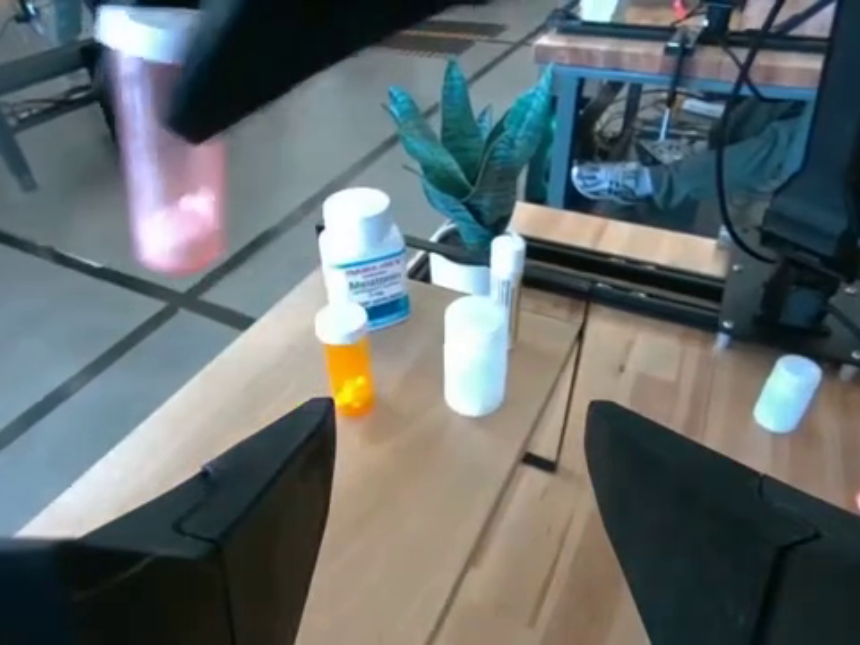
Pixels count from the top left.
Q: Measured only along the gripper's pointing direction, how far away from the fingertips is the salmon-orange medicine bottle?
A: 18.0 centimetres
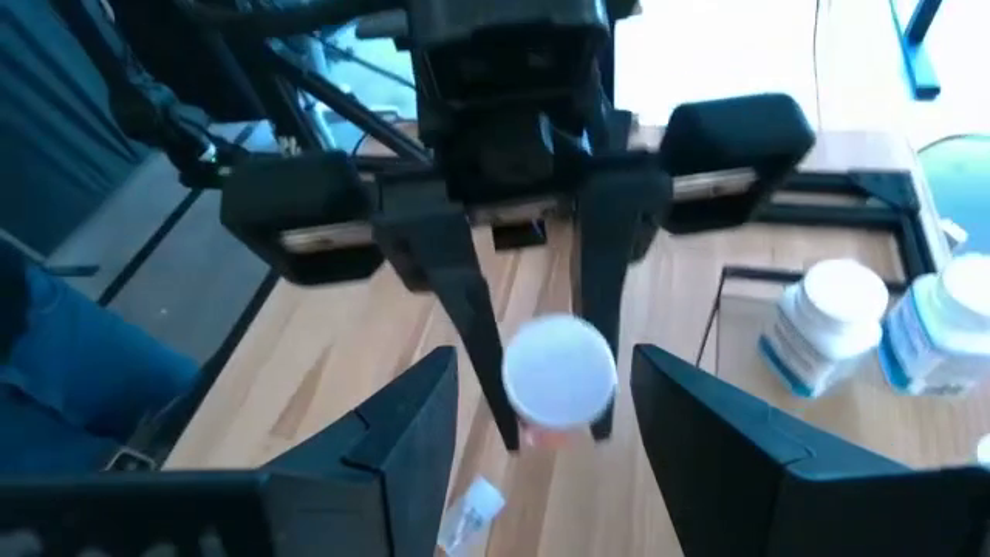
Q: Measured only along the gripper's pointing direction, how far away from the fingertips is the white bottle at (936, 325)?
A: 14.3 centimetres
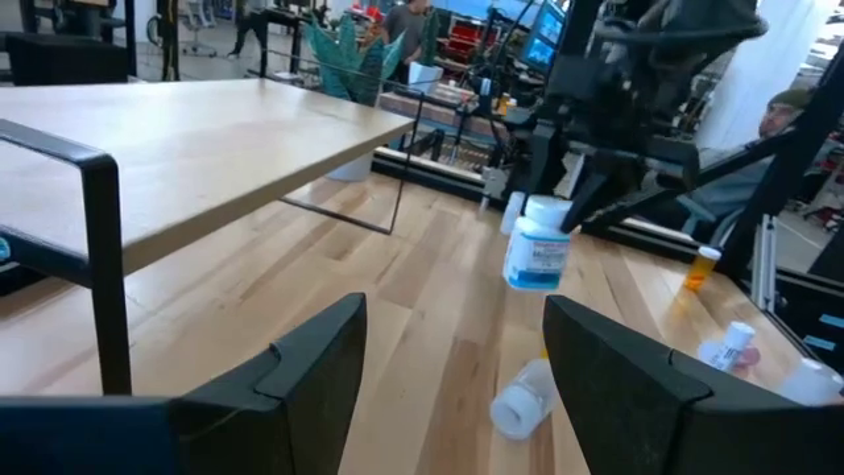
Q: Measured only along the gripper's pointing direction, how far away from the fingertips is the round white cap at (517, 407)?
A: 13.7 centimetres
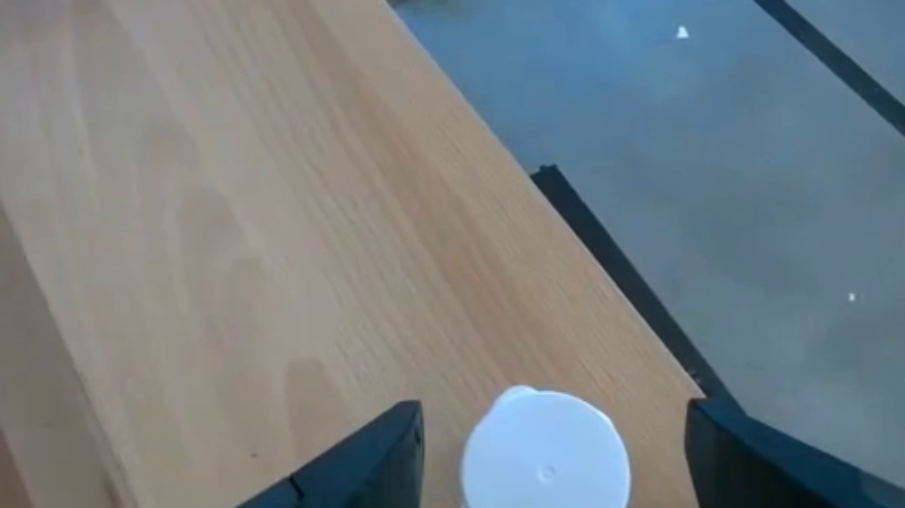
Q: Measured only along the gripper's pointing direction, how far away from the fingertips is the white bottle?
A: 1.9 centimetres
